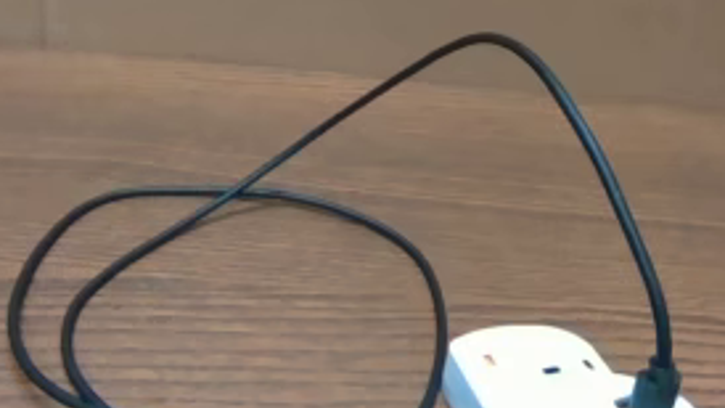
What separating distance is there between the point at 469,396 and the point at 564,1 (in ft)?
1.186

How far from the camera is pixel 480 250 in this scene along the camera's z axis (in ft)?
1.485

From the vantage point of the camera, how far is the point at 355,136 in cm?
54.3

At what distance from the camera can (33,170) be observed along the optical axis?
46.9cm

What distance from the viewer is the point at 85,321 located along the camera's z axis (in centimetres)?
37.5

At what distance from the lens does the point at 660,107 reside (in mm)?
641

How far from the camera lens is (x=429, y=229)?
46.4 cm

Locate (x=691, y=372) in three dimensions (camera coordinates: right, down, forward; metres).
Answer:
(0.146, 0.073, 0.391)

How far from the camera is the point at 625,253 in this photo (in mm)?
465

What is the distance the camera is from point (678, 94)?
0.644 m

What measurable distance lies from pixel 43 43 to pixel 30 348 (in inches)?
12.59

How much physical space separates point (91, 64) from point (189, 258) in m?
0.236

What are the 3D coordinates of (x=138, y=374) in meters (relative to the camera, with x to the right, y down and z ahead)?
(-0.089, 0.067, 0.354)

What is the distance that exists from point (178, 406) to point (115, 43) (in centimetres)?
34.9

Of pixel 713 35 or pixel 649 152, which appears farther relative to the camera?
pixel 713 35

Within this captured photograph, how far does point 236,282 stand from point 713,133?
14.86 inches

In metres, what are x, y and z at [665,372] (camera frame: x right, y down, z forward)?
(0.094, 0.051, 0.275)

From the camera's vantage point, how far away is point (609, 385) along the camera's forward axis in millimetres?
295

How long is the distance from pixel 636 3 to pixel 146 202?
37.5 centimetres
